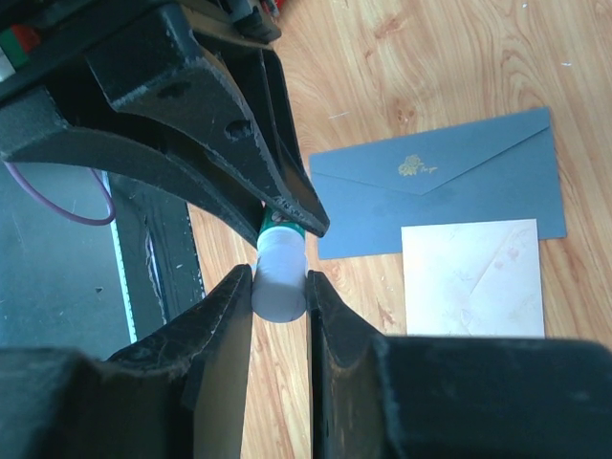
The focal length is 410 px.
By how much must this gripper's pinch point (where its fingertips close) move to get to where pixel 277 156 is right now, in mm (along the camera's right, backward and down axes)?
(-1, -5, -45)

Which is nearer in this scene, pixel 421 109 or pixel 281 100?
pixel 281 100

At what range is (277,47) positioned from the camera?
0.455 metres

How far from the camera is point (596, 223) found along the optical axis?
33.1cm

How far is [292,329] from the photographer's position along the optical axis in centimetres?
43.7

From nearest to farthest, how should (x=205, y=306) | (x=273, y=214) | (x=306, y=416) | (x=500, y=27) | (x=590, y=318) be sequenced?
(x=205, y=306) < (x=273, y=214) < (x=590, y=318) < (x=500, y=27) < (x=306, y=416)

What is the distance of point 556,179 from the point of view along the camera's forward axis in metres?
0.343

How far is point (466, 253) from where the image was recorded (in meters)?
0.368

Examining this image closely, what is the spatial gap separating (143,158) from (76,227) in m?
0.540

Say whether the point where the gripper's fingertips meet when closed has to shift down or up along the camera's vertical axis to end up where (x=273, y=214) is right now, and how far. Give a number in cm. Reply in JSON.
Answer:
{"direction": "up", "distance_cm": 2.3}

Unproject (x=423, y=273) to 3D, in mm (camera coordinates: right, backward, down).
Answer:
(108, -382, 41)

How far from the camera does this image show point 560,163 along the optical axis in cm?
34.3

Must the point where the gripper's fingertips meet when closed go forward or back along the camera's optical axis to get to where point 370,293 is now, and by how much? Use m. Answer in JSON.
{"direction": "forward", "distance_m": 0.255}

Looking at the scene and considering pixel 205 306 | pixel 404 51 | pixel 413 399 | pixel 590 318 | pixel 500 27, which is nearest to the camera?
pixel 413 399

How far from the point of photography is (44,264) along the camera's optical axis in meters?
0.602

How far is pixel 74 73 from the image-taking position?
0.085 m

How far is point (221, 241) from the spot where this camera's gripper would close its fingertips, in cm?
34.0

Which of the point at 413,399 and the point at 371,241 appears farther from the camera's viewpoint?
the point at 371,241

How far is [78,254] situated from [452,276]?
1.627 ft

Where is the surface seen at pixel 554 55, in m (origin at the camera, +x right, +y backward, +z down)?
(0.209, -0.347, -0.146)

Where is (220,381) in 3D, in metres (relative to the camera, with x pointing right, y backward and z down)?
(-0.019, -0.088, 0.033)

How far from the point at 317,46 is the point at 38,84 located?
395 mm

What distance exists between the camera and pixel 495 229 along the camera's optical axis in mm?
359

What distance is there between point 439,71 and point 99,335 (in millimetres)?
526

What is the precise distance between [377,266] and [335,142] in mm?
133

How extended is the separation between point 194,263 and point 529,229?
1.163 ft

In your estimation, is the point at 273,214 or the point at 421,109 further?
the point at 421,109
